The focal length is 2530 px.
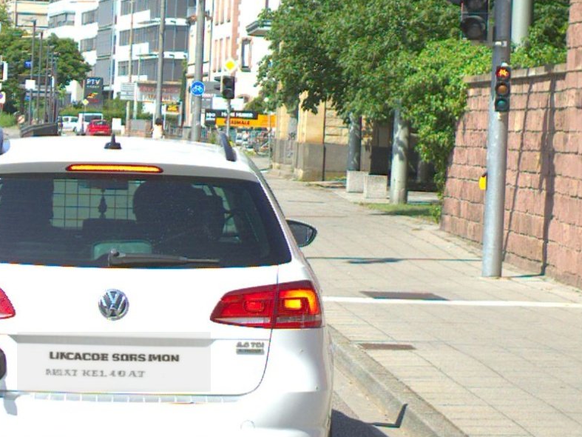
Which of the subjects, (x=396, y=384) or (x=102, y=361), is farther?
(x=396, y=384)

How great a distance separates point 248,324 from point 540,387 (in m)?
5.17

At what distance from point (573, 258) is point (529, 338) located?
8.53m

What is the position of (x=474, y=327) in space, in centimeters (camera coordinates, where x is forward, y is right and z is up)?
(1785, 128, -76)

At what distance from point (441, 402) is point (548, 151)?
14506 millimetres

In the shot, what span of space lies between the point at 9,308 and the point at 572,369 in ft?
20.5

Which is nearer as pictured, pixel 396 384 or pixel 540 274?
pixel 396 384

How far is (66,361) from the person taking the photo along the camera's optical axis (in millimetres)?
8920

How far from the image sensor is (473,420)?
40.1 ft

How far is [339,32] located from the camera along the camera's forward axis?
62018mm

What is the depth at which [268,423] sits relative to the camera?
29.1ft

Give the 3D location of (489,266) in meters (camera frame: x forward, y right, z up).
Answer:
(26.93, 2.08, -0.50)

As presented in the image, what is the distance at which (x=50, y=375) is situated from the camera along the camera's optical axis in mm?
8696

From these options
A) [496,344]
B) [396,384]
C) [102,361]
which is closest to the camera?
[102,361]

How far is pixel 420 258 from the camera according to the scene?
28.2 meters

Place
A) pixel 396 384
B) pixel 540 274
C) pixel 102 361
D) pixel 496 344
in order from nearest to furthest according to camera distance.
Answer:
pixel 102 361 → pixel 396 384 → pixel 496 344 → pixel 540 274

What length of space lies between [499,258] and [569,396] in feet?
49.1

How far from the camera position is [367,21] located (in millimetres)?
50970

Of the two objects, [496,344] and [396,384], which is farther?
[496,344]

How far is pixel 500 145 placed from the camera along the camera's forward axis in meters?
31.2

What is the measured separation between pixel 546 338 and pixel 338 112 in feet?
173

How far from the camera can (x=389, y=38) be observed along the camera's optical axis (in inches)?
2003

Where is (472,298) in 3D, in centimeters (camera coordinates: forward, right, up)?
(2185, 156, -67)
